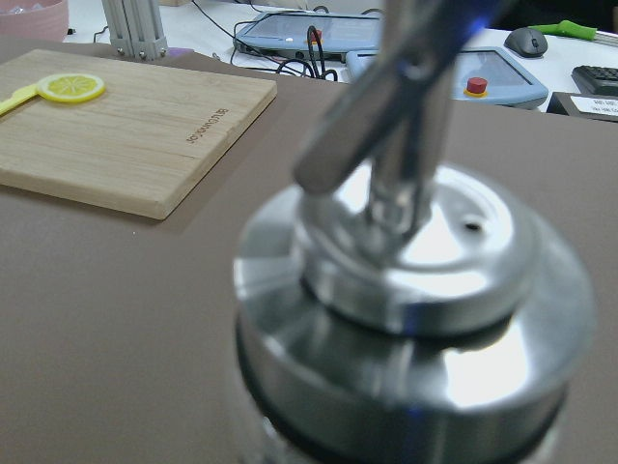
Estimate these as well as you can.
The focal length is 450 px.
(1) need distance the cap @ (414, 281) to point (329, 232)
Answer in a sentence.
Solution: The direct distance between the cap @ (414, 281) and point (329, 232) works out to 3.3 cm.
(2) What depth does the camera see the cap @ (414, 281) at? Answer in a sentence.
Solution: From where the picture was taken, the cap @ (414, 281) is about 13.7 cm away.
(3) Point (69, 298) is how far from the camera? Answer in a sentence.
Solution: The camera sees point (69, 298) at a depth of 27.3 cm.
